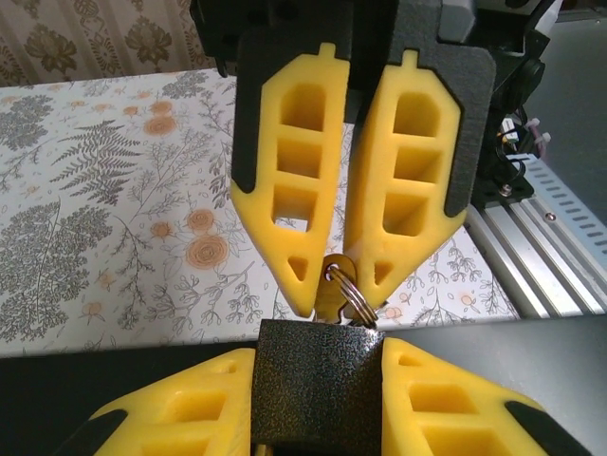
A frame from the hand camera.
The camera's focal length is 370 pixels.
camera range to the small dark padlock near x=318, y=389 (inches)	3.3
